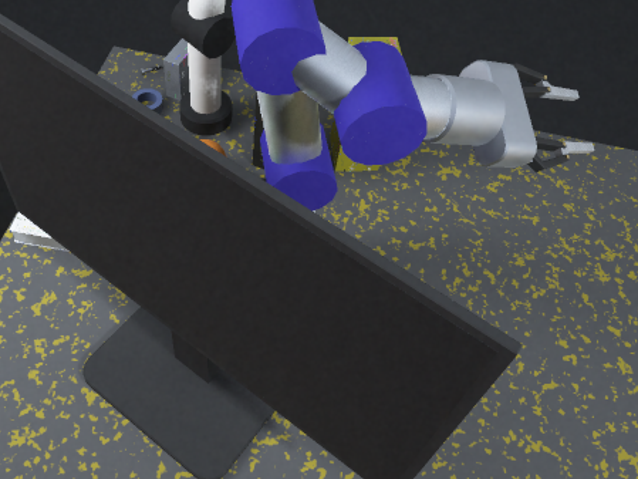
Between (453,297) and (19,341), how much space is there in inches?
22.65

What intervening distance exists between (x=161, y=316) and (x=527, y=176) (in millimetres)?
642

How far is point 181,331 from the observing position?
71.1cm

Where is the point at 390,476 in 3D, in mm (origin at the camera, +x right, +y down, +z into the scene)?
(63, 215, 620)

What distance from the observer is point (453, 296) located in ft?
3.063

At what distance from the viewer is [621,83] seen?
2242 millimetres

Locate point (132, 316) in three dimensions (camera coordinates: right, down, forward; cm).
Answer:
(-24.0, 9.9, 84.6)

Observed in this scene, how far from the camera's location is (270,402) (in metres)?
0.686

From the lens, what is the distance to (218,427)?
0.781 meters

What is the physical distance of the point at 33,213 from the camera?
75.8 cm

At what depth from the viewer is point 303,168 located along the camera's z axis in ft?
2.394

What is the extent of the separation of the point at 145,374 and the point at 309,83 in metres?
0.420

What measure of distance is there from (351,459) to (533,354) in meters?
0.355

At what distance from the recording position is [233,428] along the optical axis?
2.568 ft

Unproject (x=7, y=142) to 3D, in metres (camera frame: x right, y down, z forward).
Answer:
(-0.318, -0.098, 0.654)

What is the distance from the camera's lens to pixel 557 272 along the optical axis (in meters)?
0.977

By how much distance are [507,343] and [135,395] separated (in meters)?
0.533
